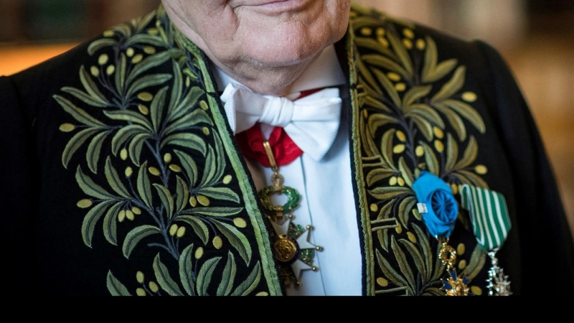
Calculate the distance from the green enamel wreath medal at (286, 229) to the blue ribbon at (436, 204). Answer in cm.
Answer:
Just about 13.6 centimeters.
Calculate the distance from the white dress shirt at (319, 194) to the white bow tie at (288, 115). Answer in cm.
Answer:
Just about 7.7 centimeters.
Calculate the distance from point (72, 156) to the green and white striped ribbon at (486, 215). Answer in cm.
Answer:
Just about 37.4 centimeters.
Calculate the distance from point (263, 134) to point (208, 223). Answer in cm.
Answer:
Just about 11.8 centimeters.
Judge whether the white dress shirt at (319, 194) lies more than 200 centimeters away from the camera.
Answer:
No.
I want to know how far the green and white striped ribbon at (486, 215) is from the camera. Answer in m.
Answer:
The depth is 1.010 meters.
